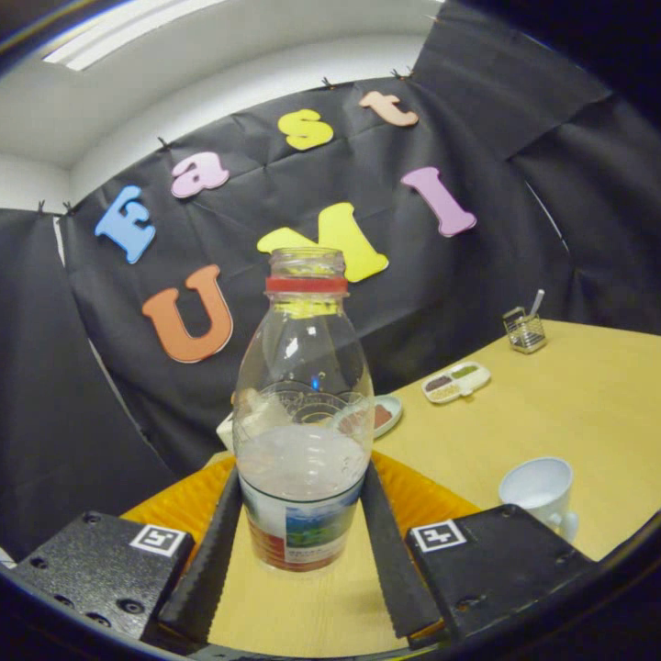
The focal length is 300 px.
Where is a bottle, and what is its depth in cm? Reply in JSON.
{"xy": [303, 414], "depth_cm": 10.0}
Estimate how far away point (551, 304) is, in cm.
80.7
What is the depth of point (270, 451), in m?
0.101
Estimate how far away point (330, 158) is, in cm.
88.9
